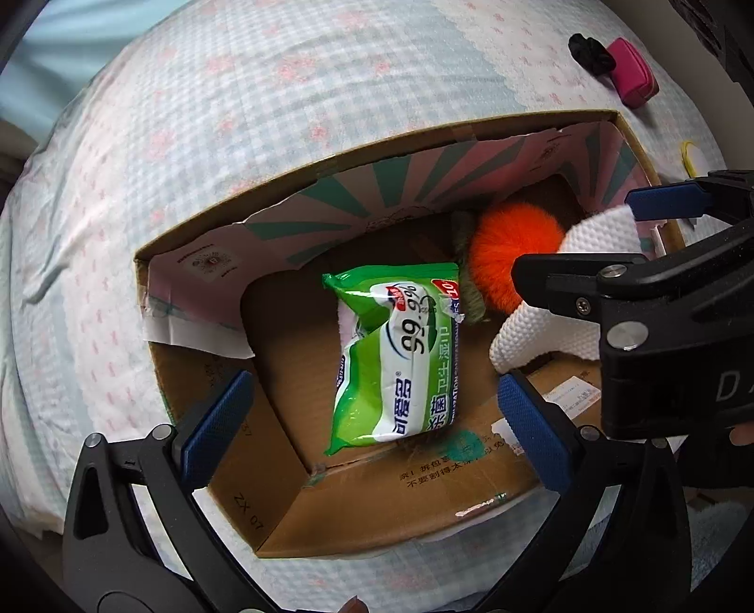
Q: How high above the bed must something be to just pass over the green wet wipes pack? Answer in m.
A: 0.094 metres
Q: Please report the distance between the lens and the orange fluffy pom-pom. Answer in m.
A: 0.154 metres
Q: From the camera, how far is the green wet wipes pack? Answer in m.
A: 0.117 metres
